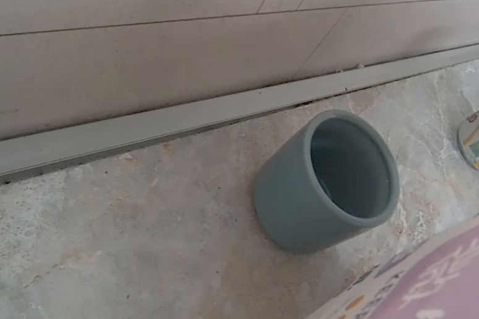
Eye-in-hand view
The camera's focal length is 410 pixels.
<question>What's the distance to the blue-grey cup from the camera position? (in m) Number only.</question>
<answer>0.252</answer>
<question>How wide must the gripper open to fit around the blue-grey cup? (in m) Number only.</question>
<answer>0.071</answer>
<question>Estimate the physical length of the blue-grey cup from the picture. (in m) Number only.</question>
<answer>0.101</answer>
